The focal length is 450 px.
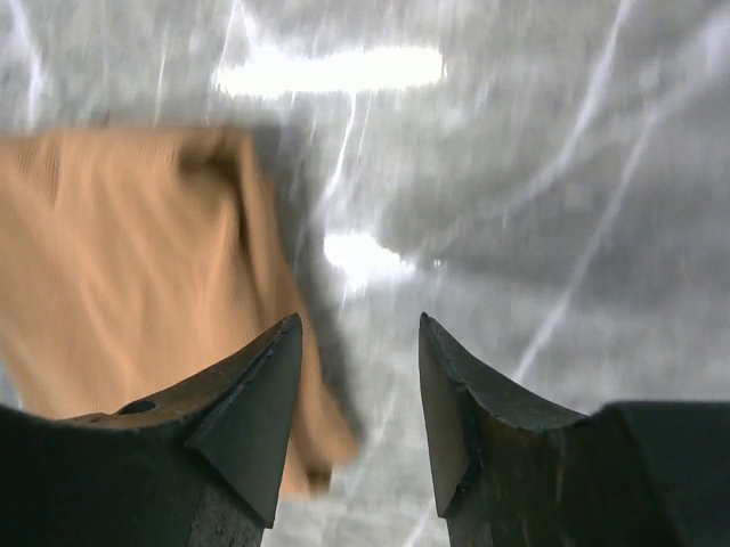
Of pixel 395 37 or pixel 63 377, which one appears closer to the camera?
pixel 395 37

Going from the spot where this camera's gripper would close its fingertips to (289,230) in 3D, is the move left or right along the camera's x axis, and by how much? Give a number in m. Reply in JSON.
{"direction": "left", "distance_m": 0.031}

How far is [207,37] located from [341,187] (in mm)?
77

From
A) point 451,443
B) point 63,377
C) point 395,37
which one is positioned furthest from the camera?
point 63,377

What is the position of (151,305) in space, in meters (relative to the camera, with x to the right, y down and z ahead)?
(-0.100, 0.016, 0.199)

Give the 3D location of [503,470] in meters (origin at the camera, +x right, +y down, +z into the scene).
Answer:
(0.015, 0.023, 0.052)

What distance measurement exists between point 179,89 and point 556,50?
0.144 meters

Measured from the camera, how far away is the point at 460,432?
2.89 inches

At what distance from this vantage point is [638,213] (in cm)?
14.8

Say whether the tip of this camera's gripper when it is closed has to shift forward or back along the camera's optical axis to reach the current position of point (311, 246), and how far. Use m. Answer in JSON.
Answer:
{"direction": "forward", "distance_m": 0.043}

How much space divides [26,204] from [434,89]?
7.55 inches

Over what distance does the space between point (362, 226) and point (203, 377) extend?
0.102m

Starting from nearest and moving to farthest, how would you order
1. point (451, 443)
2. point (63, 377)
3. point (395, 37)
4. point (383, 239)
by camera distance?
point (451, 443) → point (395, 37) → point (383, 239) → point (63, 377)

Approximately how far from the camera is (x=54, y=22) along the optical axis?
19.0 cm

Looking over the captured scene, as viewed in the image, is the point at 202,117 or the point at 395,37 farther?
the point at 202,117

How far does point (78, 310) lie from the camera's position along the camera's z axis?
21.7 cm

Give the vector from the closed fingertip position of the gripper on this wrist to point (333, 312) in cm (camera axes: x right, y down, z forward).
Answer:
(-1.3, 0.0, 5.2)

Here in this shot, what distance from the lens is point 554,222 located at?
157 mm

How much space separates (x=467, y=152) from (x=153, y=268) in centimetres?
13.6

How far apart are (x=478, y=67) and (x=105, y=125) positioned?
166mm

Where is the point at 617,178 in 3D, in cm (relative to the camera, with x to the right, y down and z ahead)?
(8.0, -3.1, 14.6)

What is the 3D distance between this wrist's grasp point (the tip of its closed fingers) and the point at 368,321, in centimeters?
4.8

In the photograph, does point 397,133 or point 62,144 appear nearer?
point 397,133

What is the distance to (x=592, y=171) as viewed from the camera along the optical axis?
148 mm

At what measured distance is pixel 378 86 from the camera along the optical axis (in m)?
0.158

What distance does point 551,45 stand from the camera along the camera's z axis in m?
0.138

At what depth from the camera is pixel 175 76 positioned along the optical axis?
182mm
